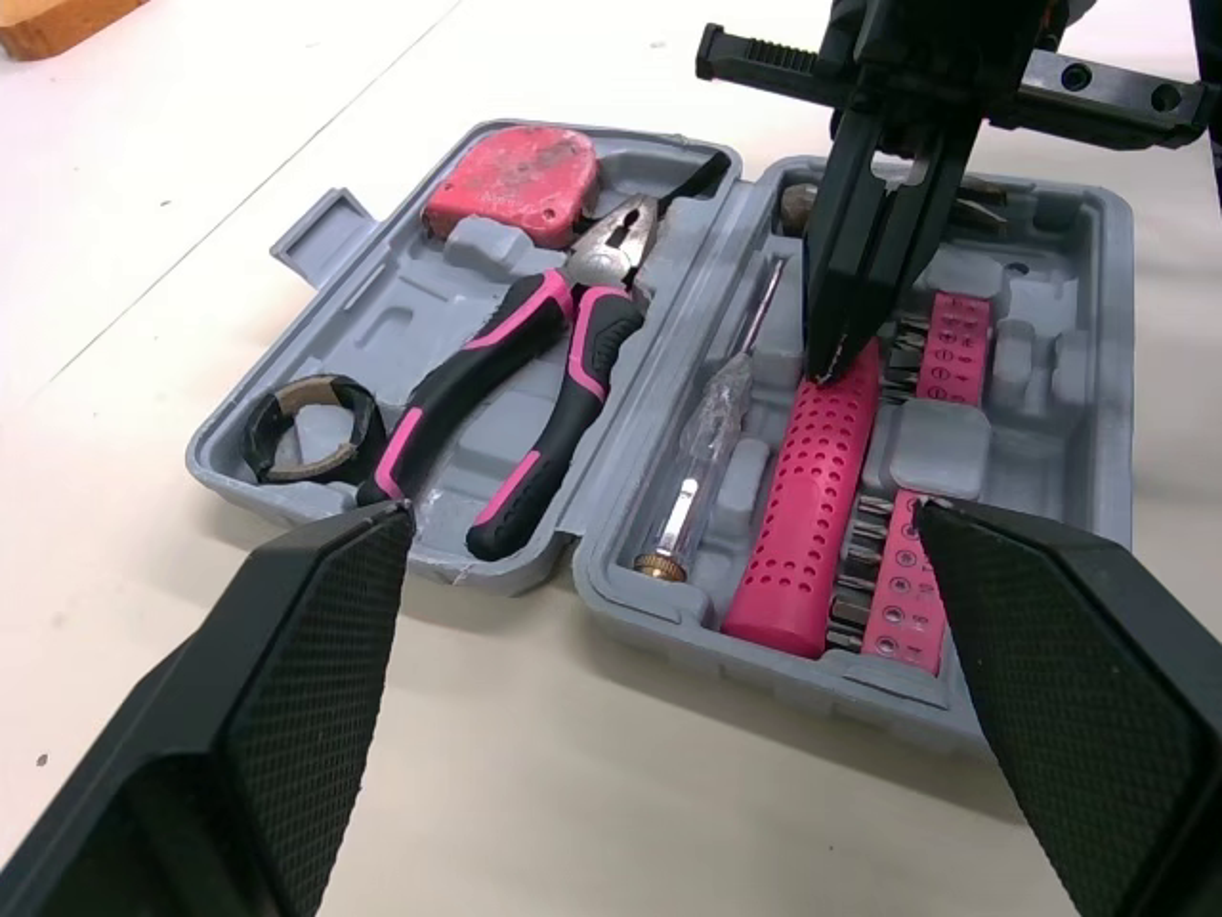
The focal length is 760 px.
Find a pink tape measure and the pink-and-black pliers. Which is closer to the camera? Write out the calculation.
Pink tape measure: at (514, 182), depth ≈ 27.2 cm
Pink-and-black pliers: at (596, 348), depth ≈ 22.5 cm
Compare the depths: 22.5 < 27.2
Answer: pink-and-black pliers
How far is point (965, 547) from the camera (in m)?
0.09
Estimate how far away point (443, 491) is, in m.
0.21
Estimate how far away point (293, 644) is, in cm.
6.6
